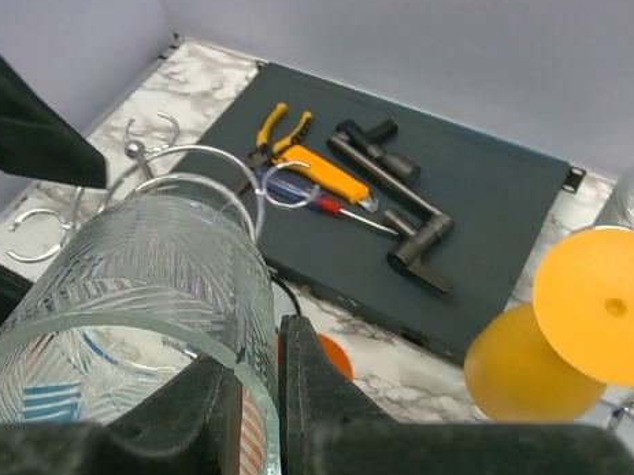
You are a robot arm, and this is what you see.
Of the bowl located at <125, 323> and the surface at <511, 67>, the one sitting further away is the surface at <511, 67>.
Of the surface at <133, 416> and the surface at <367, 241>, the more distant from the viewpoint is the surface at <367, 241>.
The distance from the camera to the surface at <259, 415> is 11cm.
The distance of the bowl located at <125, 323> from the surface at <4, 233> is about 73cm.
